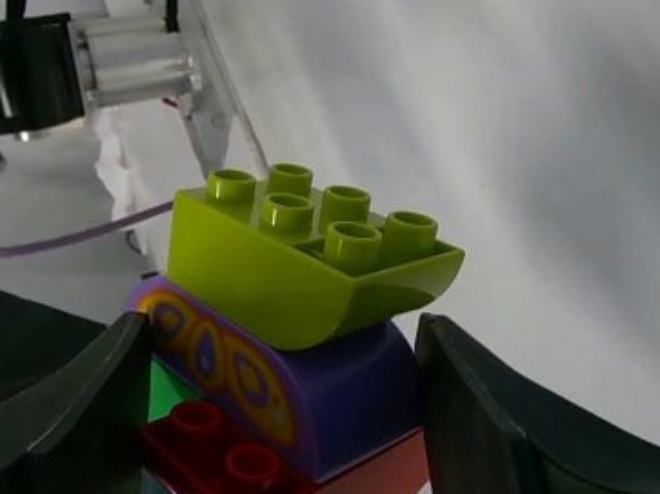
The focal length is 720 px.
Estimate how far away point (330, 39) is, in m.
0.335
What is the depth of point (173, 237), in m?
0.137
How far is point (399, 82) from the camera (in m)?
0.286
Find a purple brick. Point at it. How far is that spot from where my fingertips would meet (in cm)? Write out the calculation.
Where the fingertips would meet: pixel (289, 327), depth ≈ 14.9 cm
Purple brick: pixel (331, 404), depth ≈ 11.4 cm
Ahead = object depth - fingertip depth = 11.4 - 14.9 = -3.5 cm
Right of the fingertips ≈ 0.7 cm
Down from the fingertips ≈ 0.7 cm
Total distance = √(ahead² + right² + down²) = √((-3.5)² + 0.7² + 0.7²) = 3.6 cm
